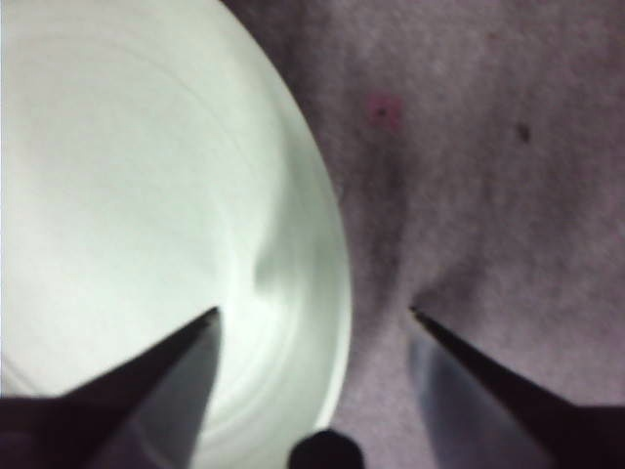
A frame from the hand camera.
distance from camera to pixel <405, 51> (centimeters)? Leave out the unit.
12.2
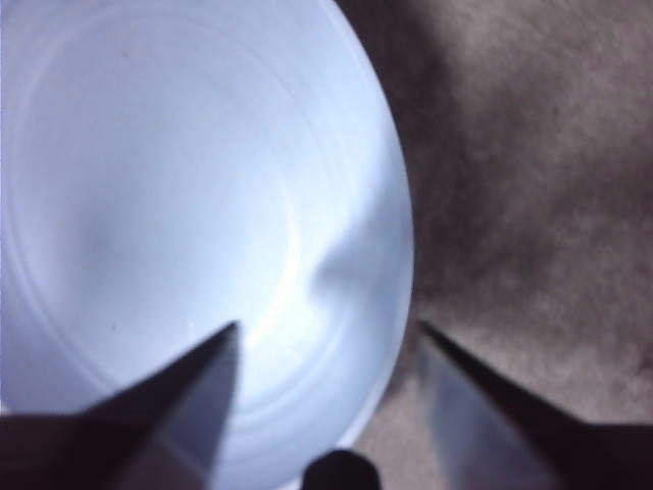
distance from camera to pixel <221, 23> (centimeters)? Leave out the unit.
14.1
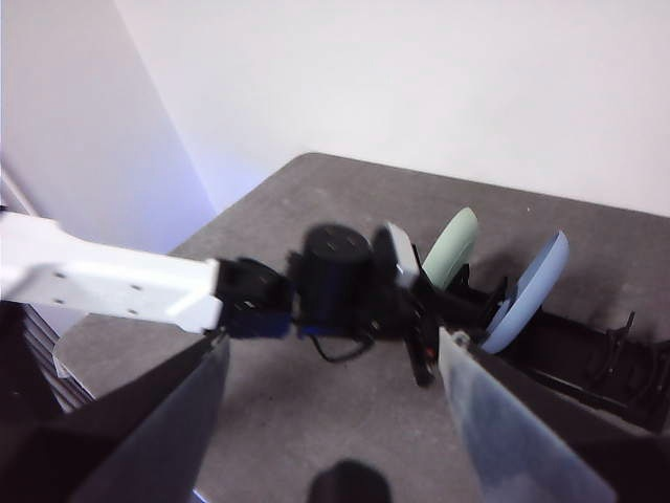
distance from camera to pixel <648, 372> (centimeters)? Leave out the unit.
59.6
